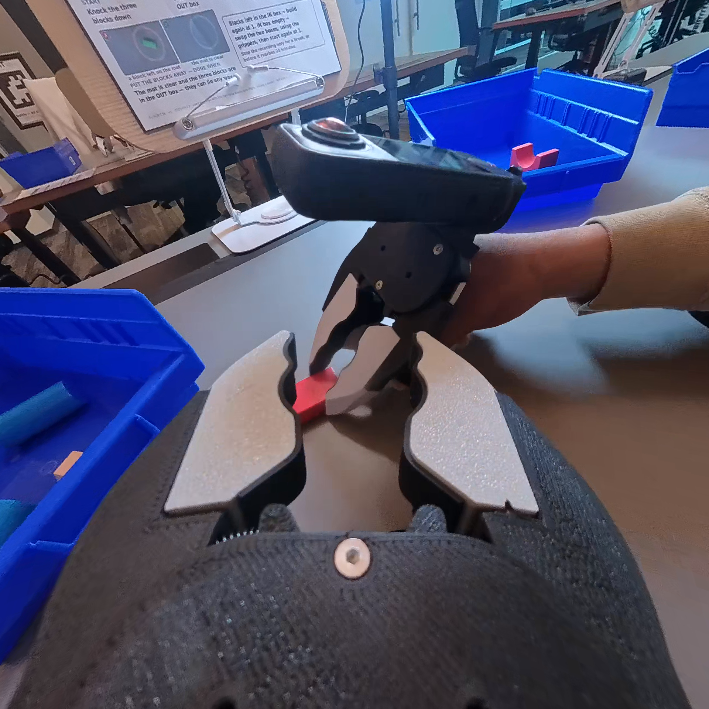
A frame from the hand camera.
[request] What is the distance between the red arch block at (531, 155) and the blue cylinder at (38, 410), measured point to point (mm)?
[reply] Roughly 681 millimeters
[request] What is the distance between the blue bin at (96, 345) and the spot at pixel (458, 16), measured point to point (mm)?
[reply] Roughly 4379 millimeters
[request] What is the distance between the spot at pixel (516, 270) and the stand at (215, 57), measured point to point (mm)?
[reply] Roughly 441 millimeters
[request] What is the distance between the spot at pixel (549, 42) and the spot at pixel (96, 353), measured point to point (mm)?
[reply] Roughly 5320 millimeters
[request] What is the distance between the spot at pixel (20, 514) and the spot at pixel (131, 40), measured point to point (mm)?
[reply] Roughly 459 millimeters
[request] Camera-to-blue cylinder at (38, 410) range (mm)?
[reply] Roughly 259 millimeters
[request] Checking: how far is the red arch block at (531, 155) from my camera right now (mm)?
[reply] Roughly 457 millimeters
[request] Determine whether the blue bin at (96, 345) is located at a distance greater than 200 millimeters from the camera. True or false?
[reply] True
